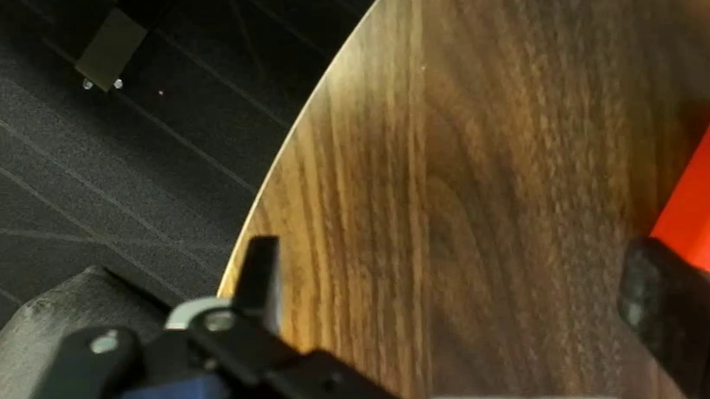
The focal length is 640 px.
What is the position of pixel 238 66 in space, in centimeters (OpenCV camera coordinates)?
(-22.9, -26.2, 123.8)

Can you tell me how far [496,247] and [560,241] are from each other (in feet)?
0.080

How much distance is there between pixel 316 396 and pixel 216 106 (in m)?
1.210

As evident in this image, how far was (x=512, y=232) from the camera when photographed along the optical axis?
242 millimetres

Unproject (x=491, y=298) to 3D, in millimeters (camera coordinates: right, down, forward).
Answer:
(52, 38, 245)

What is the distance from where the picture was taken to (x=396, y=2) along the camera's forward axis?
226 mm

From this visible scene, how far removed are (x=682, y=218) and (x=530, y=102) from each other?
0.067 meters

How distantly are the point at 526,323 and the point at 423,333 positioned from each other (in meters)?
0.040

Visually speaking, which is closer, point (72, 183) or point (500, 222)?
point (500, 222)

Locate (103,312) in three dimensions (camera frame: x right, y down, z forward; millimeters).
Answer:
(-434, 196, 1082)

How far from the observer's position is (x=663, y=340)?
143 millimetres

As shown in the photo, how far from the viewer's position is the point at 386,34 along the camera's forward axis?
0.228 metres

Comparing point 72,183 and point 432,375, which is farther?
point 72,183

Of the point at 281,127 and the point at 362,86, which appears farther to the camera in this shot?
the point at 281,127

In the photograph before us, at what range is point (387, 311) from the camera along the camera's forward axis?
0.244 m

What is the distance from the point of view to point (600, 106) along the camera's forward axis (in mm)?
236

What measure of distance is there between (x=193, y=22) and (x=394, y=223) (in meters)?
1.090

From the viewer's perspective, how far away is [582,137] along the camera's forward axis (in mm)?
238

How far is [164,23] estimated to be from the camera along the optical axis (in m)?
1.212

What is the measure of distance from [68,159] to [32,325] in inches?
15.06

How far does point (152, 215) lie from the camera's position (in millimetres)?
1277
